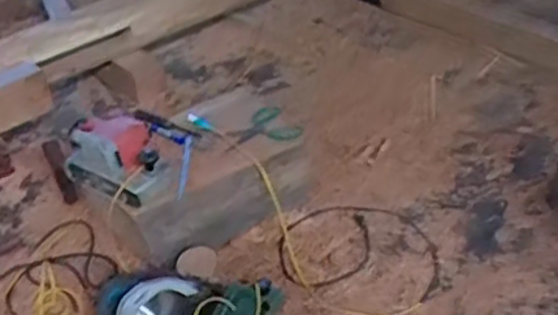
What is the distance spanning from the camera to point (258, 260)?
6.439 feet

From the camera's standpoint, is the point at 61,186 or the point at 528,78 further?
the point at 528,78

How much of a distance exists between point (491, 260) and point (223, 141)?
2.526ft

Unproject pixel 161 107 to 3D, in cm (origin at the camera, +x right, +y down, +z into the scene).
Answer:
(-40.6, -17.4, 252.3)

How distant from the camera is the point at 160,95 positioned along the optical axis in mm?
2490

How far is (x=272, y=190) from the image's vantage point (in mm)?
1972

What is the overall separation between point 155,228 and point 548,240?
3.445 ft

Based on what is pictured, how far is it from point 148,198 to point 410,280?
26.83 inches

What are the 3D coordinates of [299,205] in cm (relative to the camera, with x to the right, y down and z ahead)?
(5.8, 13.2, 202.5)

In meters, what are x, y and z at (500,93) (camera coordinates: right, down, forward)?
(0.798, -0.232, 2.612)

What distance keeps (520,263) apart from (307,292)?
574mm

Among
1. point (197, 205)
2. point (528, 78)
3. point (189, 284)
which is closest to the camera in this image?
point (189, 284)

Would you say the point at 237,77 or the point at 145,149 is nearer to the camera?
the point at 145,149

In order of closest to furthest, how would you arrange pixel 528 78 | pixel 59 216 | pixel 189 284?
1. pixel 189 284
2. pixel 59 216
3. pixel 528 78

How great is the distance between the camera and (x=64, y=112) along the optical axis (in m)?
2.665

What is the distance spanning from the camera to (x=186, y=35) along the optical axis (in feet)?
9.528

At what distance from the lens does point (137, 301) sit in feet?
5.397

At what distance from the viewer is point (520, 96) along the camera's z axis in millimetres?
2579

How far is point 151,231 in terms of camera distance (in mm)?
1876

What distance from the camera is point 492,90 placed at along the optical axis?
2.649 metres

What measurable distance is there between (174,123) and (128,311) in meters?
0.625

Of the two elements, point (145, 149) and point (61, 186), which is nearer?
point (145, 149)

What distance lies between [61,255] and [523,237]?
126.5 cm
